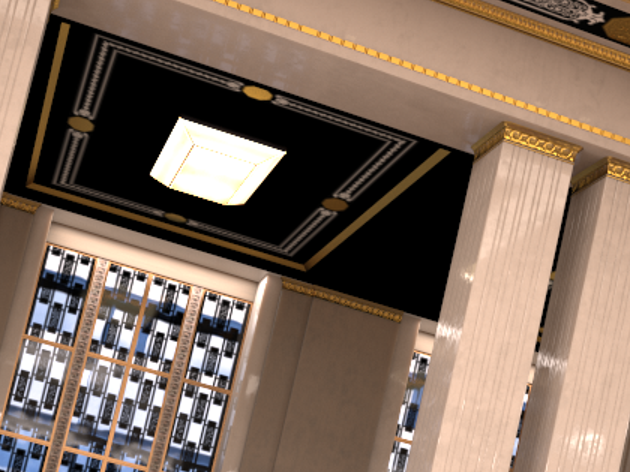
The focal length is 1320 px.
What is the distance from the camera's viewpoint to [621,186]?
40.7ft

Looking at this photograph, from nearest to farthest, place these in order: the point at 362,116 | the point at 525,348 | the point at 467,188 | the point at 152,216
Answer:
1. the point at 525,348
2. the point at 362,116
3. the point at 467,188
4. the point at 152,216

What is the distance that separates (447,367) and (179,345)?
24.2 ft

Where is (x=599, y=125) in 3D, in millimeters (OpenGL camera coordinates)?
(2531, 956, -12275)

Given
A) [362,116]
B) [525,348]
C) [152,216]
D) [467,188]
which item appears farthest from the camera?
[152,216]

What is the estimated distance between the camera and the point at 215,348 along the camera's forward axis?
18.6 metres

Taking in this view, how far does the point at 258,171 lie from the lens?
14.8 meters

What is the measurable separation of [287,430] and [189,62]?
682 centimetres

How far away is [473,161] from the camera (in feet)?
43.2

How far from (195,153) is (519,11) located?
13.1ft

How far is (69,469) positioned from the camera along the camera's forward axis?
693 inches

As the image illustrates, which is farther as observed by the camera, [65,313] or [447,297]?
[65,313]

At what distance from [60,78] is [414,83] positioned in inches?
159

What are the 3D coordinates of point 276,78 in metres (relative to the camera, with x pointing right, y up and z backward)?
(-0.35, 1.38, -12.43)

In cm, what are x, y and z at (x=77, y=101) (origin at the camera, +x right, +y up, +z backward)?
(-251, 139, -1445)

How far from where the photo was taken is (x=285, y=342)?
18219 millimetres

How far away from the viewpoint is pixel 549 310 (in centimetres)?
1262

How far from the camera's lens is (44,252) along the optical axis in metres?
18.2

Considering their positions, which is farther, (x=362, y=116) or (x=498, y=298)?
(x=362, y=116)

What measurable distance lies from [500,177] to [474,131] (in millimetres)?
649

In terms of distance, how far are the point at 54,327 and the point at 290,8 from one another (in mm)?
7778

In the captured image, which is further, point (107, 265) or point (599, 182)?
point (107, 265)

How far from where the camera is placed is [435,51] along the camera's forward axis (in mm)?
11996
